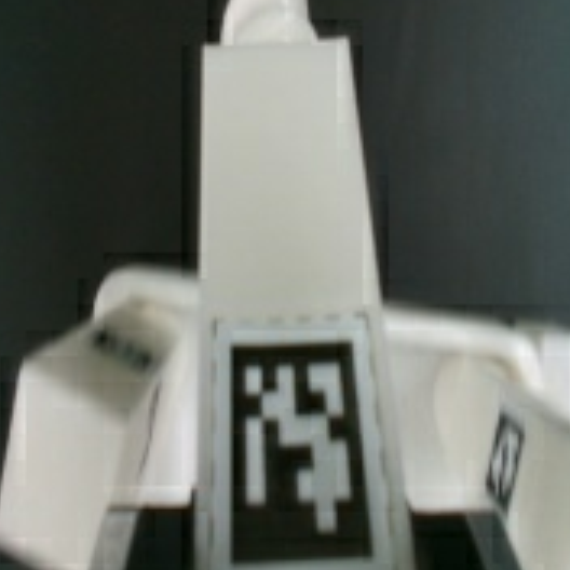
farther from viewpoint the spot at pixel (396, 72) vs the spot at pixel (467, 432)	spot at pixel (396, 72)
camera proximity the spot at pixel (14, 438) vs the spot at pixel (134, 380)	spot at pixel (14, 438)
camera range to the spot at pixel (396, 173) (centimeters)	27
